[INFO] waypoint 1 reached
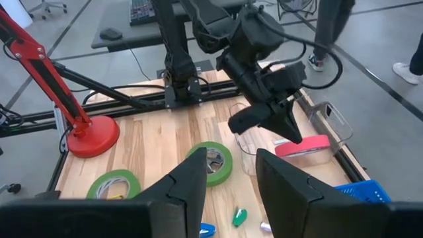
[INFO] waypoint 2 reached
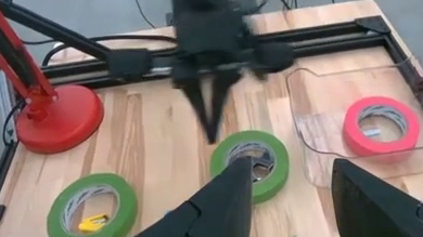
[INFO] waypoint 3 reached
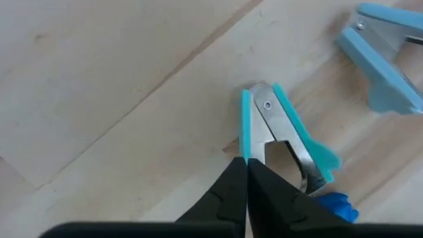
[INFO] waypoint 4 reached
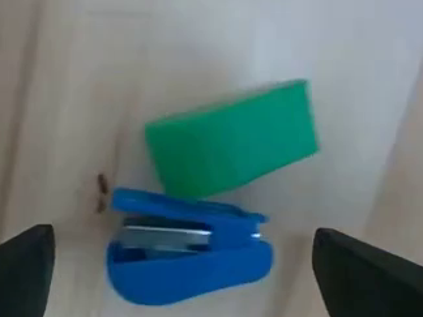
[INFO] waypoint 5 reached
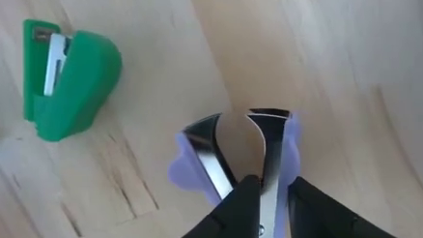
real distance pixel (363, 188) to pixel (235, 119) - 2 in
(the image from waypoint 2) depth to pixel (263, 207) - 20 in
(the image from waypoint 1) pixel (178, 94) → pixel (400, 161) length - 63 in
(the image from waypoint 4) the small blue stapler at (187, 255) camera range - 4 in
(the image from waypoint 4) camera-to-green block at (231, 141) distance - 4 in
